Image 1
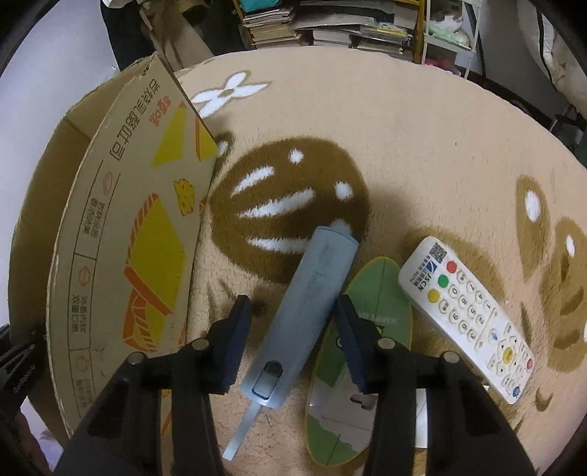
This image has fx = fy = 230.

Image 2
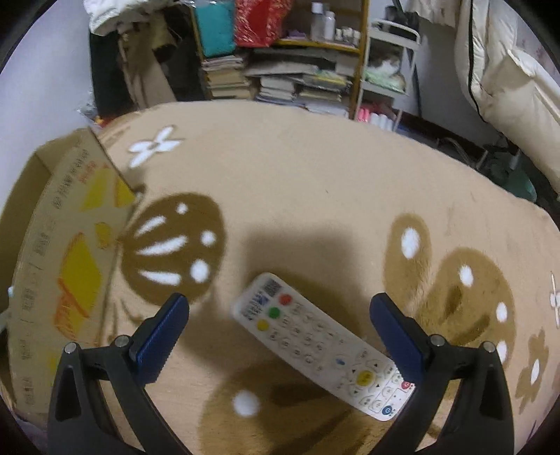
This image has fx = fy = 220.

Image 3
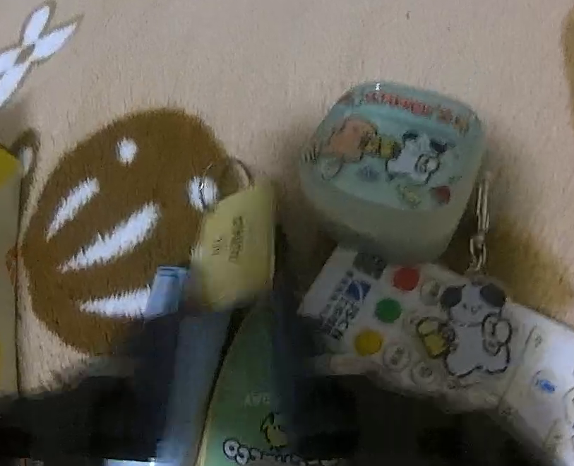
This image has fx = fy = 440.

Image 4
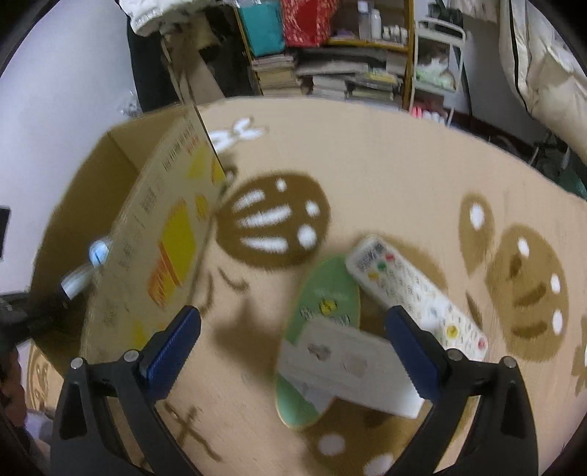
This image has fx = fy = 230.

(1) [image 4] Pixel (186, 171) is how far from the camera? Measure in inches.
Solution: approximately 6.9 inches
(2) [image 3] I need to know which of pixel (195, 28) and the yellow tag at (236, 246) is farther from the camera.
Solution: pixel (195, 28)
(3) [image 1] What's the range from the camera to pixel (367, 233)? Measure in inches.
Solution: approximately 5.4 inches
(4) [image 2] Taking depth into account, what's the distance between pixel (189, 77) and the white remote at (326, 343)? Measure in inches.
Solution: approximately 46.1 inches
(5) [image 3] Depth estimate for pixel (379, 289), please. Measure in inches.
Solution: approximately 5.1 inches
